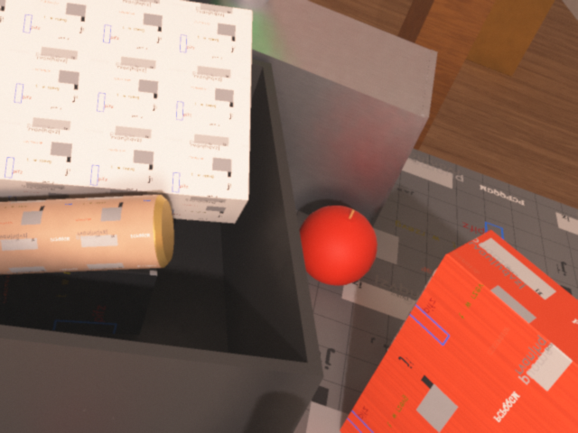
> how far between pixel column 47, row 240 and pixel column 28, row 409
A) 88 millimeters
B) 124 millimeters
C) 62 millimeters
B) 124 millimeters
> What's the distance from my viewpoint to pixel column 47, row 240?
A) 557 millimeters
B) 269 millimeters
A) 557 millimeters
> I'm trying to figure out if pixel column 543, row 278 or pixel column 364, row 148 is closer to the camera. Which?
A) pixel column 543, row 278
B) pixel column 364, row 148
A) pixel column 543, row 278
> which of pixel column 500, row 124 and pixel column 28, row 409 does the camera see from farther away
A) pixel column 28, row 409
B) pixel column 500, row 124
B) pixel column 500, row 124
